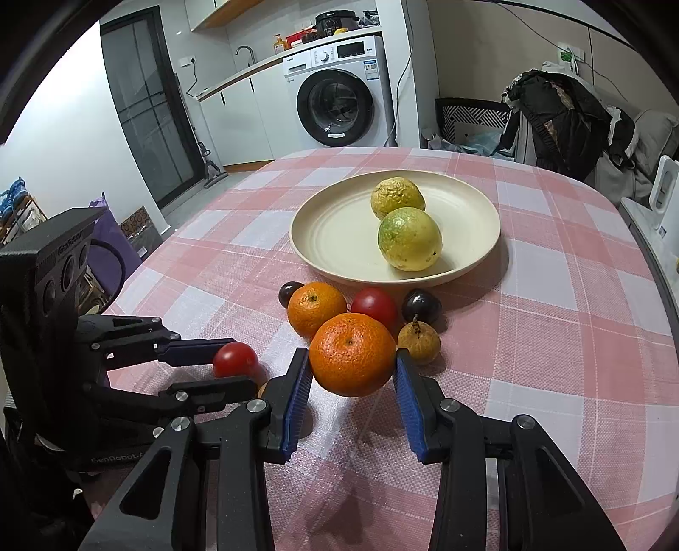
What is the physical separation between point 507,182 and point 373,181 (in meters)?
0.195

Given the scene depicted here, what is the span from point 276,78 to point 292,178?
1.647m

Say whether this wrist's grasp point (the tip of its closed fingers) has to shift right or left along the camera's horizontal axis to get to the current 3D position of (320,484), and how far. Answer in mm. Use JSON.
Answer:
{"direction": "left", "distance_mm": 18}

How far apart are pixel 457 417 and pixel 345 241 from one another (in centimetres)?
20.1

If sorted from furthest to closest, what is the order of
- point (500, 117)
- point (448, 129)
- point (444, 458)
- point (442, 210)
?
1. point (448, 129)
2. point (500, 117)
3. point (442, 210)
4. point (444, 458)

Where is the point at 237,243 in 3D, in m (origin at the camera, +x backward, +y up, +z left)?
(-0.294, 0.063, 0.141)

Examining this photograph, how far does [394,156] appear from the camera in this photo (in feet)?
1.345

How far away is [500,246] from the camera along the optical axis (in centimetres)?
20.8

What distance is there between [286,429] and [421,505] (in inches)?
3.46

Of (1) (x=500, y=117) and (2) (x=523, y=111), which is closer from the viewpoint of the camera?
(2) (x=523, y=111)

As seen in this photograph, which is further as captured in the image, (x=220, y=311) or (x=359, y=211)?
(x=359, y=211)

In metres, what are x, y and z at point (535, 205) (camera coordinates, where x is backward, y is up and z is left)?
(-0.248, 0.109, -0.225)

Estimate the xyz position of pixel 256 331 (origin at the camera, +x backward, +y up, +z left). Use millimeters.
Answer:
(-192, -29, 74)

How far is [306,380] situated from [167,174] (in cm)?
275.3

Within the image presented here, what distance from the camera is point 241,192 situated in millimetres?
425

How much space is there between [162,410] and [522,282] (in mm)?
256

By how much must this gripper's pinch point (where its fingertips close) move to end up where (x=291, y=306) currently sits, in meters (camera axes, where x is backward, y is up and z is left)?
(-0.032, 0.029, 0.039)

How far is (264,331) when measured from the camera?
19.1 cm

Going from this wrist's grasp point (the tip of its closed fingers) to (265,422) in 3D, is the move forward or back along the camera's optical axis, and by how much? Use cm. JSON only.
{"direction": "back", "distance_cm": 5.8}

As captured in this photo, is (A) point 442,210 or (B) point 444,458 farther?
(A) point 442,210

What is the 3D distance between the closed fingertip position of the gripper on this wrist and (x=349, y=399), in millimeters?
28

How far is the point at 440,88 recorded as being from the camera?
1.287 m

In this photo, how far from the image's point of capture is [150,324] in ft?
0.510

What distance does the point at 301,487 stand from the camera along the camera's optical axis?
0.361ft

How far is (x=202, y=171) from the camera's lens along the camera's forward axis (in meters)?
2.196

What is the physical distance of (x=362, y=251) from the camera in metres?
0.231

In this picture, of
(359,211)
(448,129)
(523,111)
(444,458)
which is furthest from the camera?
(448,129)
